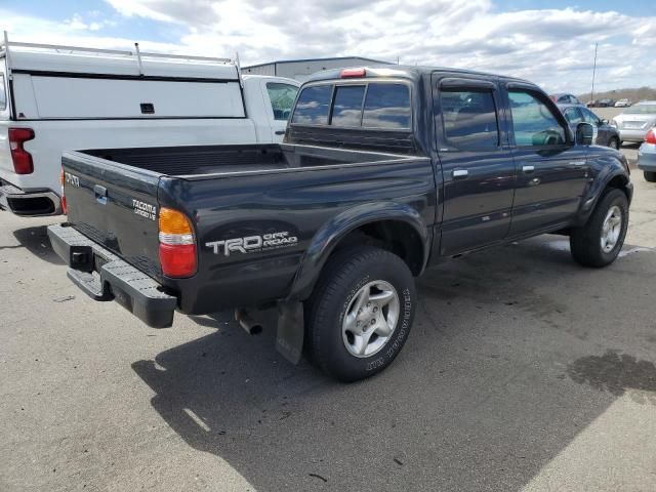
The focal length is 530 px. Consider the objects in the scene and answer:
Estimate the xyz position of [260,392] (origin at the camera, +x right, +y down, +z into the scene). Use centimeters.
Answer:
(-40, 87, 316)

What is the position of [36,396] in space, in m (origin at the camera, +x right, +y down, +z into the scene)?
(-1.68, 0.87, 3.07)

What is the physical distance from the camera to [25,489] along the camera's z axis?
2.36 metres

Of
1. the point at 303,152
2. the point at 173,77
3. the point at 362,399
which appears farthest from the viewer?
the point at 173,77

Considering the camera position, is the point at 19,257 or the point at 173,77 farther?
the point at 173,77

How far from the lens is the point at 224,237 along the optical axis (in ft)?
8.25

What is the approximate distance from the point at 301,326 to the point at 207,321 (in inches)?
54.0

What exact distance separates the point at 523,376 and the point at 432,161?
4.88 ft

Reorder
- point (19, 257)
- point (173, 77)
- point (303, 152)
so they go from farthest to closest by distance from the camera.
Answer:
point (173, 77)
point (19, 257)
point (303, 152)

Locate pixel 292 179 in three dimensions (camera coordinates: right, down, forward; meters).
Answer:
(-0.18, -0.34, 2.74)

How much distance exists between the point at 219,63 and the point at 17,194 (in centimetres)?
354

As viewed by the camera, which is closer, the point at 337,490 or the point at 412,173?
the point at 337,490

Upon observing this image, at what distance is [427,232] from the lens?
3.52m

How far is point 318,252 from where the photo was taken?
283 centimetres

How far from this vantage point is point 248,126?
7801 mm

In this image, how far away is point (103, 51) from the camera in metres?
6.88

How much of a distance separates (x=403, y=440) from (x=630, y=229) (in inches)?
237

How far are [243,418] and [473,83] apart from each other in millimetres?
2793

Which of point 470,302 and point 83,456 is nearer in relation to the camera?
point 83,456

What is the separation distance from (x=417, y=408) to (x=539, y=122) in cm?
283

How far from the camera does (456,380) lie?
3.28 meters

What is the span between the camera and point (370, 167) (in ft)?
10.2

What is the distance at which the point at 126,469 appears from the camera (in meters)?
2.49
